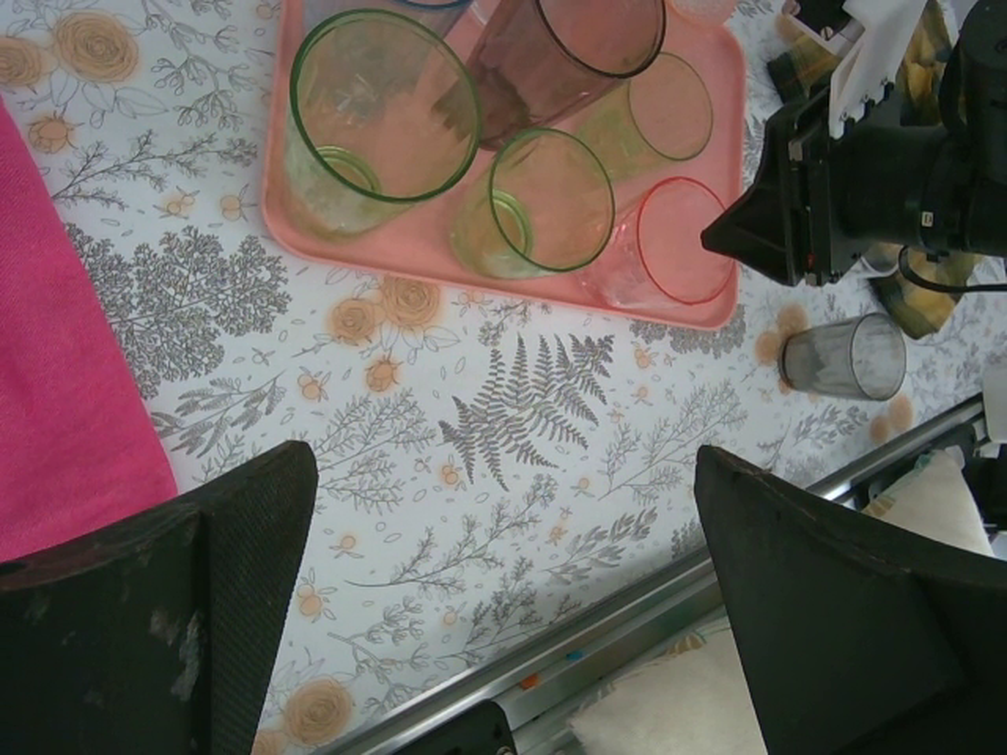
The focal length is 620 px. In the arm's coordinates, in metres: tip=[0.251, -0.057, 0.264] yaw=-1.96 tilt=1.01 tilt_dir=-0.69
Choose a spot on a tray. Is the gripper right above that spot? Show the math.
Tray: pixel (406, 247)
Spot straight below the gripper: (330, 434)
Offset right in the picture ≈ 0.046 m
Offset up in the picture ≈ 0.123 m
Picture right, in the arm's axes = (cos(yaw), sin(yaw)) = (cos(-1.96), sin(-1.96)) = (-0.379, -0.925)
Picture up, in the arm's axes = (-sin(yaw), cos(yaw)) = (0.925, -0.379)
Move = offset right · picture right + offset up · picture up = 0.046 · (-0.379, -0.925) + 0.123 · (0.925, -0.379) = (0.096, -0.089) m
New position = tip + move = (0.251, -0.057) + (0.096, -0.089) = (0.347, -0.146) m
Length of the move = √(0.096² + (-0.089)²) = 0.131 m
Lined up (within 0.02 m)? 0.131 ≥ 0.02, so no
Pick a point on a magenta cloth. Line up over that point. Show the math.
Magenta cloth: pixel (82, 455)
Spot straight below the gripper: (330, 434)
Offset right in the picture ≈ -0.127 m
Offset up in the picture ≈ -0.009 m
Picture right, in the arm's axes = (cos(yaw), sin(yaw)) = (cos(-1.96), sin(-1.96)) = (-0.379, -0.925)
Picture up, in the arm's axes = (-sin(yaw), cos(yaw)) = (0.925, -0.379)
Move = offset right · picture right + offset up · picture up = -0.127 · (-0.379, -0.925) + (-0.009) · (0.925, -0.379) = (0.040, 0.121) m
New position = tip + move = (0.251, -0.057) + (0.040, 0.121) = (0.291, 0.064) m
Length of the move = √(0.040² + 0.121²) = 0.127 m
Already lined up (within 0.02 m)? 0.127 ≥ 0.02, so no
